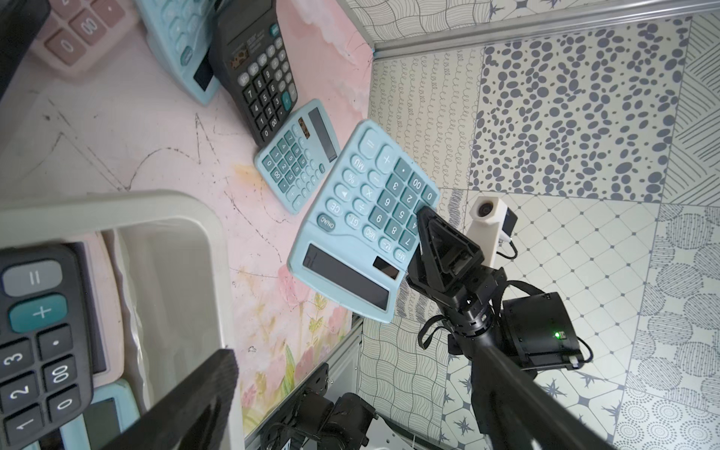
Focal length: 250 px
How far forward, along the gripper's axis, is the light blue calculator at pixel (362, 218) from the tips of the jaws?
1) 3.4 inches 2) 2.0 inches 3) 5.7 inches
3)
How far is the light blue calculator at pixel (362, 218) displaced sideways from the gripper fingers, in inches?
Right by 0.3 inches
